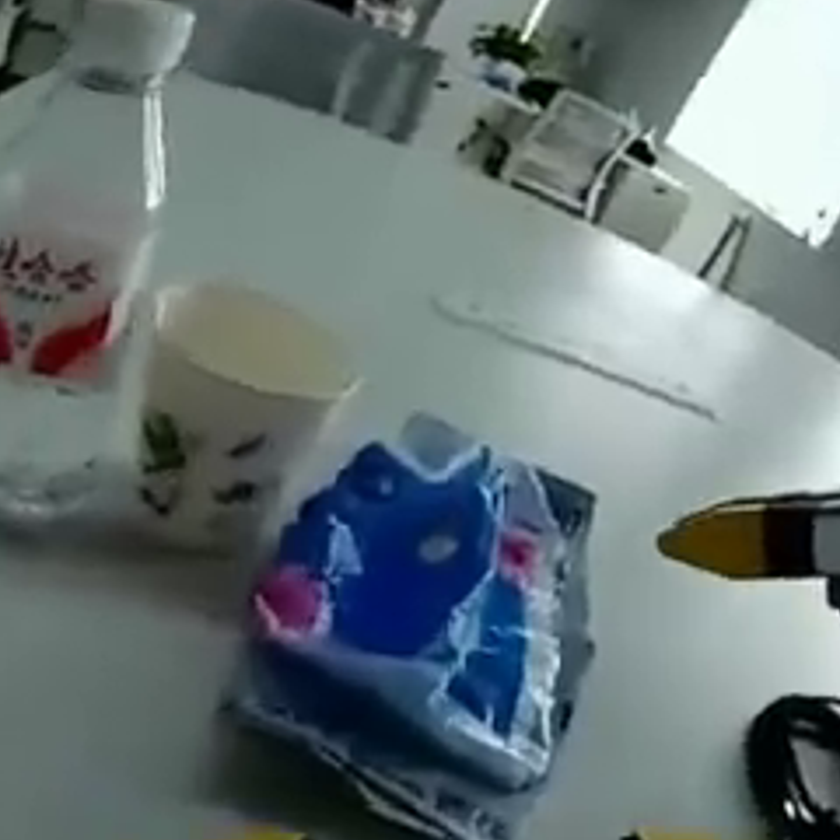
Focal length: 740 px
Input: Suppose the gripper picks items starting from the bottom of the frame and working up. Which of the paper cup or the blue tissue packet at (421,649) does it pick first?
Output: The blue tissue packet.
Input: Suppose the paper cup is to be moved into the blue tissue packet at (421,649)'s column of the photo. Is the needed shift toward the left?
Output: No.
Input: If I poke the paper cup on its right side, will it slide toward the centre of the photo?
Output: No.
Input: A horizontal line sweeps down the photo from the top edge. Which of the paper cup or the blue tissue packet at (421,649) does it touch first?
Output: The paper cup.
